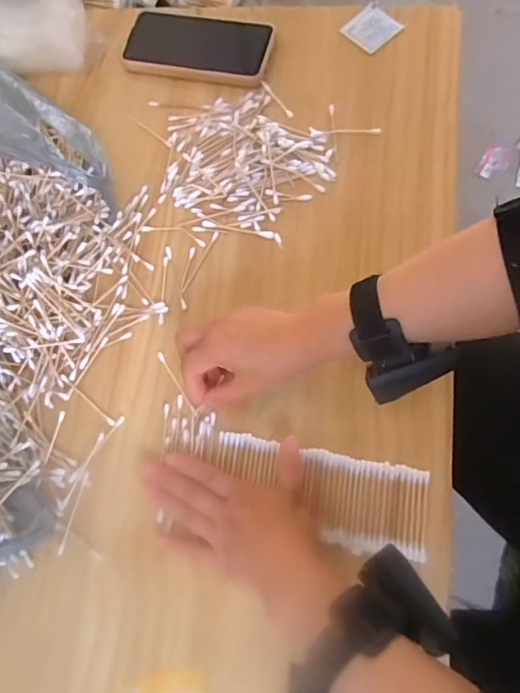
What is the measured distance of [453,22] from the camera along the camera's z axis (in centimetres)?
56.3

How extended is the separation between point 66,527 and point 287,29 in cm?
57.7

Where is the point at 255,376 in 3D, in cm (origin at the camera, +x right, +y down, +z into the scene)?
(-0.4, 2.5, 38.1)

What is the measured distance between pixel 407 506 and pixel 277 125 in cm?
40.1

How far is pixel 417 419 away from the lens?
1.362 feet

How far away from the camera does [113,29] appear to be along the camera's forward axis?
0.614 meters

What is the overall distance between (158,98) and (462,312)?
0.428 m

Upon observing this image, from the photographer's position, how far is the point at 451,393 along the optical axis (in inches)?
16.47

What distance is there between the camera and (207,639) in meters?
0.372

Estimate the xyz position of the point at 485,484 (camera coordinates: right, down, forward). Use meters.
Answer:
(0.196, 0.122, 0.417)

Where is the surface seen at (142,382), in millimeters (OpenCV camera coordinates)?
(-109, 35, 452)

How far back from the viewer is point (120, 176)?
0.533 m

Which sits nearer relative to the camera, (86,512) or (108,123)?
(86,512)

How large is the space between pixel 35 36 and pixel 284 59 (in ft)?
0.877

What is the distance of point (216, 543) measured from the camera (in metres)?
0.370

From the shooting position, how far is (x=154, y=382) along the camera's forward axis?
451 millimetres

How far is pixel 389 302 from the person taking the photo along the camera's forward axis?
1.098ft

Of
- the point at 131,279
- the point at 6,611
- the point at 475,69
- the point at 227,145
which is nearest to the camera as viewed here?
the point at 6,611

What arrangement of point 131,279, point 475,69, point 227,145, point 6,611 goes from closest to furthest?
point 6,611 < point 131,279 < point 227,145 < point 475,69

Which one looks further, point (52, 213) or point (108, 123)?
point (108, 123)

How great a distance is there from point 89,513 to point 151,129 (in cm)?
40.9

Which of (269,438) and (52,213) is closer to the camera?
(269,438)

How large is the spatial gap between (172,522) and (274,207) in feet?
1.042
